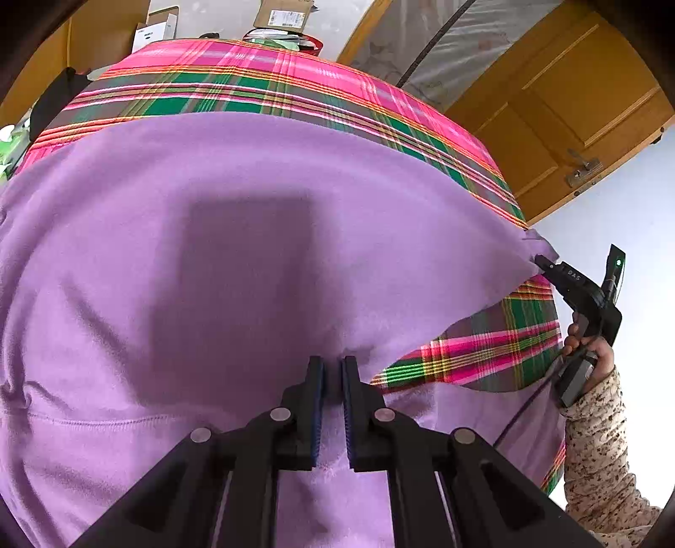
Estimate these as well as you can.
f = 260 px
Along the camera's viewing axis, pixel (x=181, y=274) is 4.8 inches out.
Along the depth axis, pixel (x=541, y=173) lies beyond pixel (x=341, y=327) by 21.7 inches.
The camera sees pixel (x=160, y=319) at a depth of 4.3 inches.
